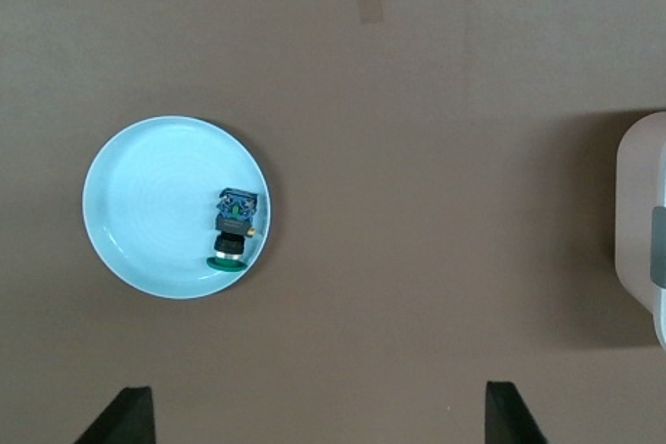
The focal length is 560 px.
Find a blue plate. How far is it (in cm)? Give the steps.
Position in the image: (156, 181)
Edges: (176, 117), (176, 297)
Apparent size = 297 - 117 = 180 px
True size ≈ 18.3 cm
Depth = focal length · true size / apparent size = 560 · 18.3 / 180 = 56.9 cm
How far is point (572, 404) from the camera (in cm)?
62.0
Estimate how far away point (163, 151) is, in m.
0.56
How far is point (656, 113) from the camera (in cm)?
54.6
